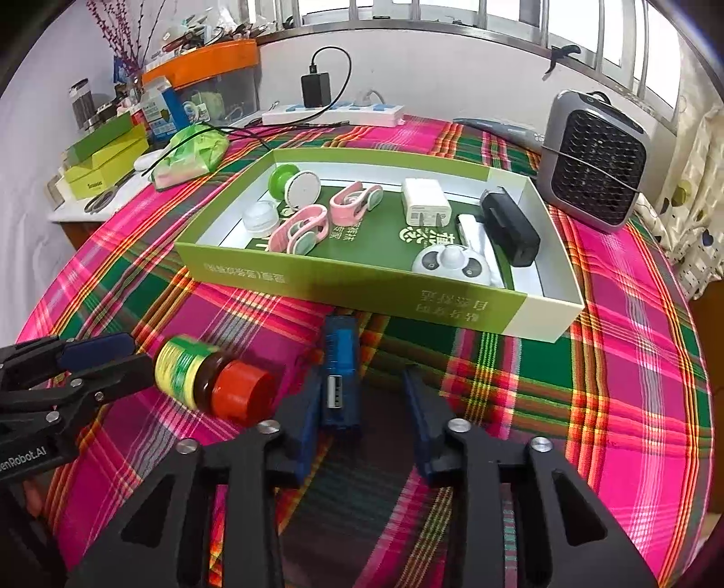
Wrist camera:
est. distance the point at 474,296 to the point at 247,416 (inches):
4
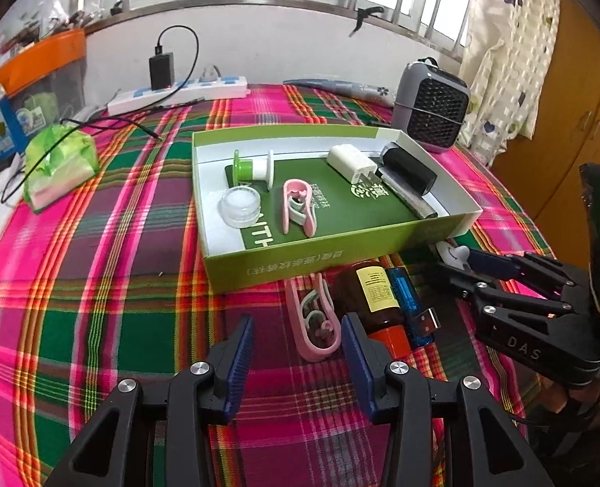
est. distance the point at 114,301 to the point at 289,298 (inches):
4
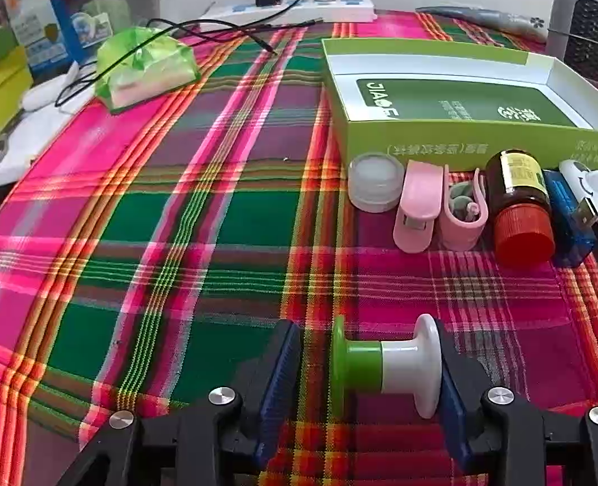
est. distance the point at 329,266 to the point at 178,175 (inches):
4
